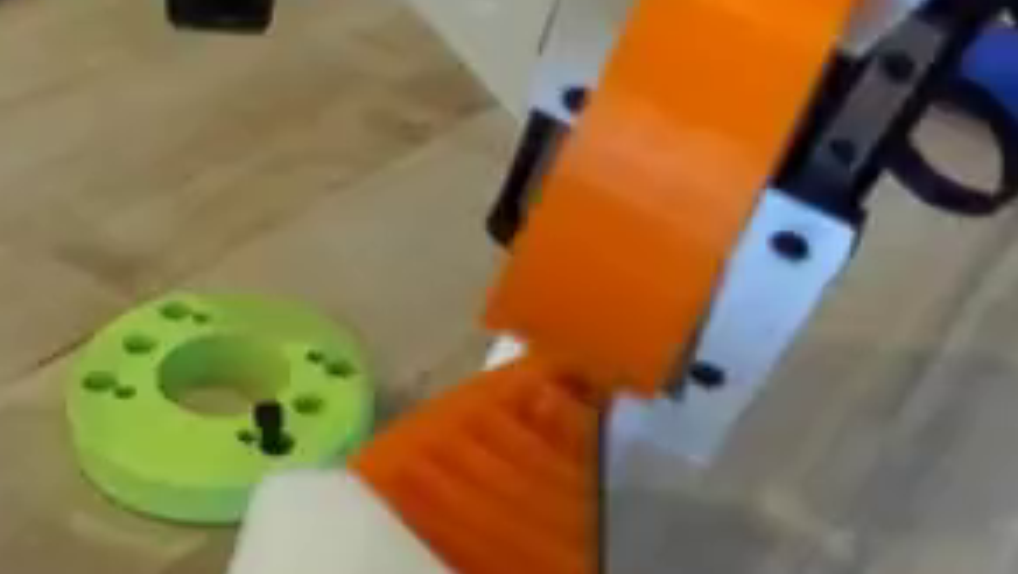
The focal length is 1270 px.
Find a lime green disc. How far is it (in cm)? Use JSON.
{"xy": [222, 383], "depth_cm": 40.4}
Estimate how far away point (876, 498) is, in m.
0.410
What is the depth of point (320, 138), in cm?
53.5
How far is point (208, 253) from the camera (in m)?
0.461
